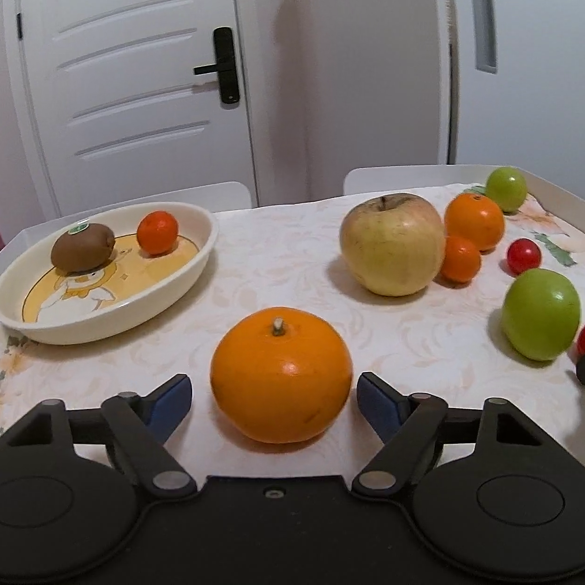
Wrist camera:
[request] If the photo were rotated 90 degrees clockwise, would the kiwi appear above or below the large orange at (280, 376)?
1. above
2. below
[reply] 1
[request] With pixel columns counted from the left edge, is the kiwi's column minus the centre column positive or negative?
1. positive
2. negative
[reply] 2
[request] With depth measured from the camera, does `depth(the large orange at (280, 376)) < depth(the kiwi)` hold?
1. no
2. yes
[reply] 2
